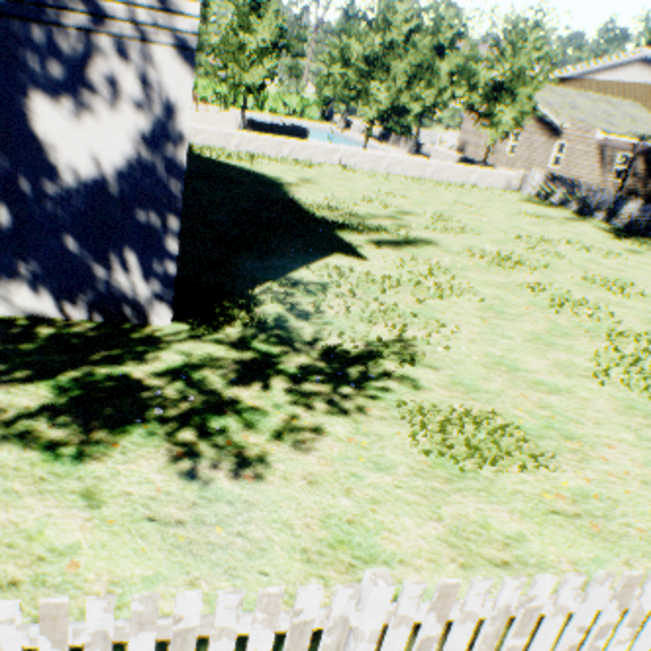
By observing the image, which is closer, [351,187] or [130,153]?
[130,153]

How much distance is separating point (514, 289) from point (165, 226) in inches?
358

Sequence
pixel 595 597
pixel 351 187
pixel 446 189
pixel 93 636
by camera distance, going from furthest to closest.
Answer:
1. pixel 446 189
2. pixel 351 187
3. pixel 595 597
4. pixel 93 636

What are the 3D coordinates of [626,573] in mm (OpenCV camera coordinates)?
(1665, 1401, 3532)

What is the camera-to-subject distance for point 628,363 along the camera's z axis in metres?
11.3

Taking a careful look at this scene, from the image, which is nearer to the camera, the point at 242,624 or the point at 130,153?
the point at 242,624

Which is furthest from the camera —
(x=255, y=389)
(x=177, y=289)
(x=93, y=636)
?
(x=177, y=289)

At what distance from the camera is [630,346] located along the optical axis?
40.6 ft

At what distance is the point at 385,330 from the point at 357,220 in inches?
363

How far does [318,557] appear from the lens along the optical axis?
16.4ft

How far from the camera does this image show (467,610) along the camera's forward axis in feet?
10.7

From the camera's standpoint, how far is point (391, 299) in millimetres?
12310

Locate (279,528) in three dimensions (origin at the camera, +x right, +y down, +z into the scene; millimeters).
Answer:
(-411, 1763, 5229)

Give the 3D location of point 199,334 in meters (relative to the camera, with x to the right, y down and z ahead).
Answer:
(-1.84, 0.16, 8.86)

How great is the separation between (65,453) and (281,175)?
20.7m

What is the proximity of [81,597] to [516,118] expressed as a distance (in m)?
34.7

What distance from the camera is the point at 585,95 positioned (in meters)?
47.7

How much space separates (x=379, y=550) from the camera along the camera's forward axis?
5.24 m

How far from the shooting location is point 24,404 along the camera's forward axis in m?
6.21

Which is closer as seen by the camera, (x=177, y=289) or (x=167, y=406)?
(x=167, y=406)

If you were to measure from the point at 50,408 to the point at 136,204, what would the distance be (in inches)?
123

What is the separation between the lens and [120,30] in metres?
7.46

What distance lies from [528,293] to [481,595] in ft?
40.3
